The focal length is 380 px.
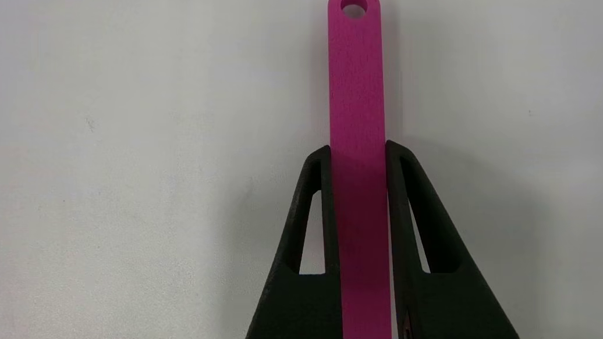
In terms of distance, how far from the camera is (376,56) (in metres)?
0.121

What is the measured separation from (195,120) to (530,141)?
0.382 ft

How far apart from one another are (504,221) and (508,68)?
0.175ft

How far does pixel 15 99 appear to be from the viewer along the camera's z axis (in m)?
0.143

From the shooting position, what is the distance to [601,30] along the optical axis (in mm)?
126

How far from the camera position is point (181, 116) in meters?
0.137

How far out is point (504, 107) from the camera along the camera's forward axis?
126 mm

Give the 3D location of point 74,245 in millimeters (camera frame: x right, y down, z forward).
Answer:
(-78, 26, 135)

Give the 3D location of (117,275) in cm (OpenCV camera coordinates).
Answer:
(-6.2, 3.6, 13.2)

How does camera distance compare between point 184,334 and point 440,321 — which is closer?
point 440,321

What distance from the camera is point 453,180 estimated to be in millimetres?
125

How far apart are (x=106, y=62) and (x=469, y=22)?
13.1 centimetres

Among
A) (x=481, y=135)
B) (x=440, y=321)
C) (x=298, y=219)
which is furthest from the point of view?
(x=481, y=135)

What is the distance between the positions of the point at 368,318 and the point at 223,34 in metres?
0.110

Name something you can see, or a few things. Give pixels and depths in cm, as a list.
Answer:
- pink strip (355, 87): 12.1 cm

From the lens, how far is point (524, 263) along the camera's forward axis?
4.72 inches

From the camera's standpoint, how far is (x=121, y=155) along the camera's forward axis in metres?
0.137

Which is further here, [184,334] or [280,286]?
[184,334]
